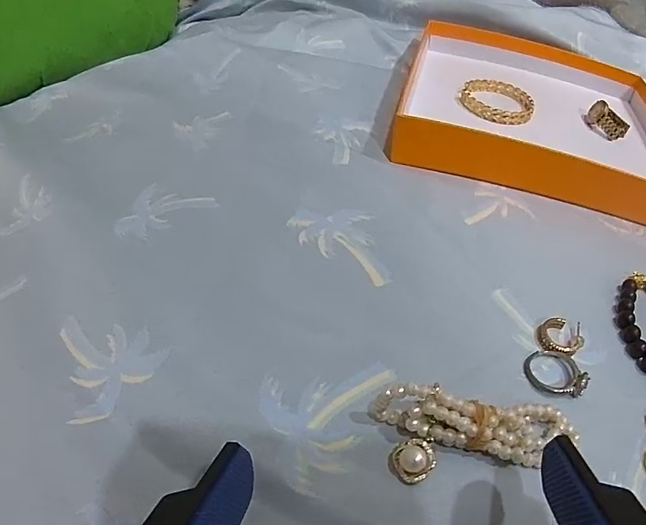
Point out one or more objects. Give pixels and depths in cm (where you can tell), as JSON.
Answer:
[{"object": "pearl earring", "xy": [413, 461], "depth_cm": 12.7}, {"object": "green cushion", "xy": [23, 9]}, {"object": "silver ring", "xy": [557, 373]}, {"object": "pearl bracelet", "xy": [470, 426]}]

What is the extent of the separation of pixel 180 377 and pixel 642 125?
1.313ft

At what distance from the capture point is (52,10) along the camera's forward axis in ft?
1.121

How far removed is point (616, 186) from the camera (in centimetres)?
22.2

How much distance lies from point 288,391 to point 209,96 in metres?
0.240

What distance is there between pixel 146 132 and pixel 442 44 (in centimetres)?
26.8

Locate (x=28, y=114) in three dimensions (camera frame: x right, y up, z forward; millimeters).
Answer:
(-248, 129, 318)

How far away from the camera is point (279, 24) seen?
1.333 ft

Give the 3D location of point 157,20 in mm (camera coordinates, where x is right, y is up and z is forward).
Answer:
(-182, 259, 428)

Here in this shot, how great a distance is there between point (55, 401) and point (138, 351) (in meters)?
0.036

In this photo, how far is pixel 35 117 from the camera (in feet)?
1.021

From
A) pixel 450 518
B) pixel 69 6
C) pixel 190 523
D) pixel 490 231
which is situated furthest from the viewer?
pixel 69 6

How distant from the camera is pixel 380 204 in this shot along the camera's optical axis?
0.742 ft

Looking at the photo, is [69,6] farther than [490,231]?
Yes

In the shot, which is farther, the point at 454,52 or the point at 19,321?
the point at 454,52

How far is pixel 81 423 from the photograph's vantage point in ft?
0.440

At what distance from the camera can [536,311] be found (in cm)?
17.7

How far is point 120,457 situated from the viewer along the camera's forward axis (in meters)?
0.127
